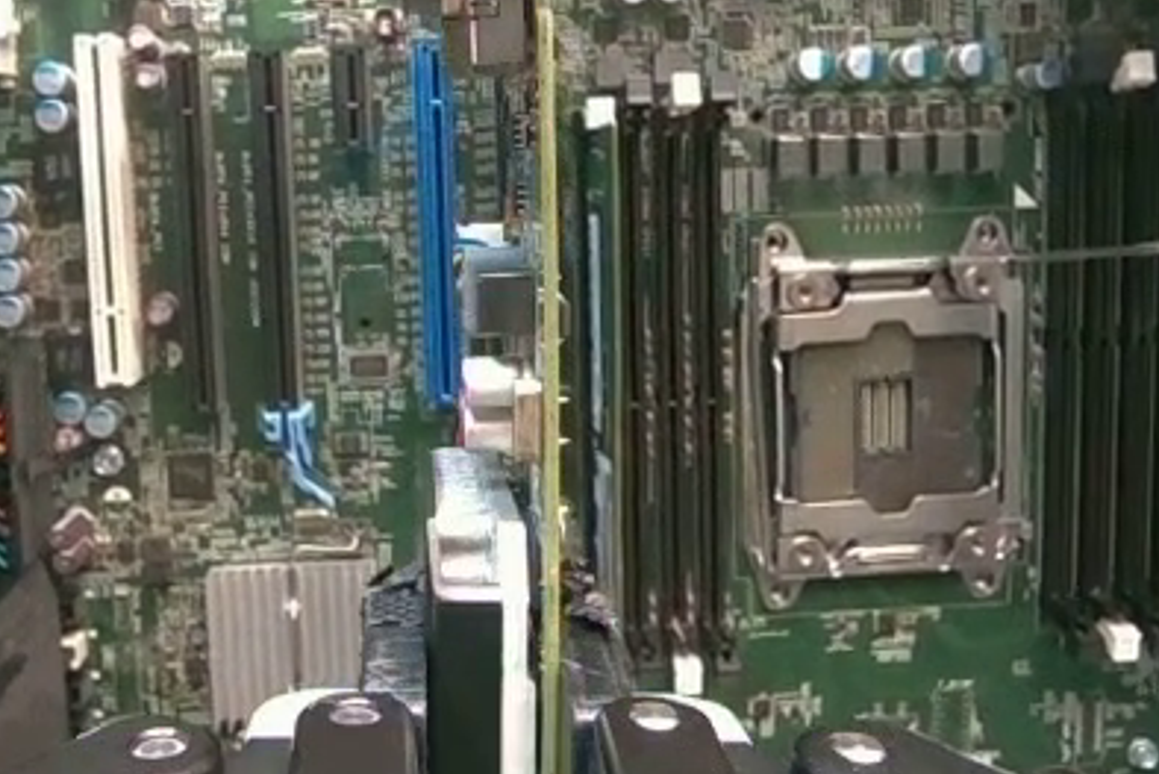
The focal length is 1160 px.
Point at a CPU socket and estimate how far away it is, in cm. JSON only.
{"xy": [883, 366], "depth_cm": 30.2}
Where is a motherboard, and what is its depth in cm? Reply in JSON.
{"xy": [895, 107], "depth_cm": 29.7}
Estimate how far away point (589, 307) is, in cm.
29.6
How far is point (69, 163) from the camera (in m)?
0.290
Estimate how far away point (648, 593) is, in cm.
30.5
